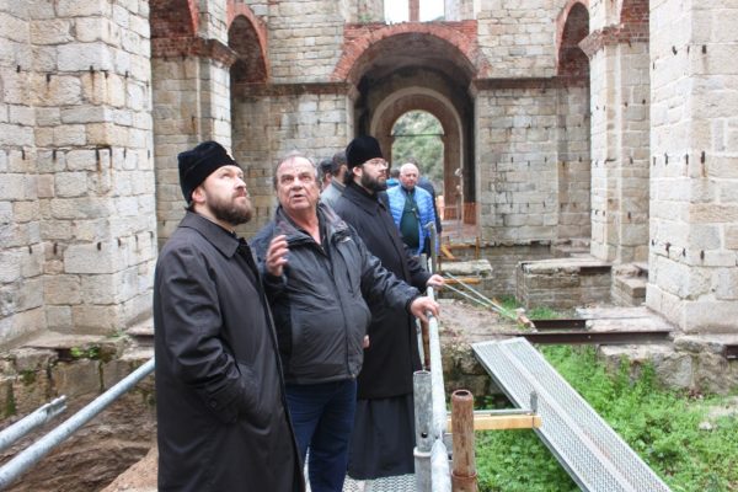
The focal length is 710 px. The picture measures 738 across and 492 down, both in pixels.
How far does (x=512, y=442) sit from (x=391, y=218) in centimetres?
223

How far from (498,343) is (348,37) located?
10.4 meters

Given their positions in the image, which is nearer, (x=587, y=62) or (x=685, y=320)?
(x=685, y=320)

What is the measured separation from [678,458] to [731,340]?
168 cm

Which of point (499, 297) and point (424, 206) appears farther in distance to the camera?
point (499, 297)

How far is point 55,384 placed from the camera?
22.0 feet

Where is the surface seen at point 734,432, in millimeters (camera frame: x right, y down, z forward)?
(2765, 1408, 5391)

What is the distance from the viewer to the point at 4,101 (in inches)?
255

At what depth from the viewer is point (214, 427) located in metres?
2.57

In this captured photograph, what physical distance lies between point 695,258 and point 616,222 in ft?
14.0

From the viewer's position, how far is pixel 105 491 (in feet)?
18.4

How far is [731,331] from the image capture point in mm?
6527

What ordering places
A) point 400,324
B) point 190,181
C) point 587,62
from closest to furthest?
point 190,181, point 400,324, point 587,62

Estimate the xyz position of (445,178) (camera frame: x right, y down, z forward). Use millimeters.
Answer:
(2763, -2409, 25641)

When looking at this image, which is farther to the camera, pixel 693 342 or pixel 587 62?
pixel 587 62

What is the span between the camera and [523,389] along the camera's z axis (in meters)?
5.77

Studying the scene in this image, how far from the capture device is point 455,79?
2084 cm

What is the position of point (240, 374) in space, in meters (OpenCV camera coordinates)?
(-0.47, 0.47, 2.61)

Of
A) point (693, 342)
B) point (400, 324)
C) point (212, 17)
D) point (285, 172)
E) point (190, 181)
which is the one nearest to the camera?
point (190, 181)

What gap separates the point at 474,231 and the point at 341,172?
1276 centimetres

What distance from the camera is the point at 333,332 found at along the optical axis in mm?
3293

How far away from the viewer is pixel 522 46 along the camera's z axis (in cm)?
1526

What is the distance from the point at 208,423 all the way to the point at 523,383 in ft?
12.7
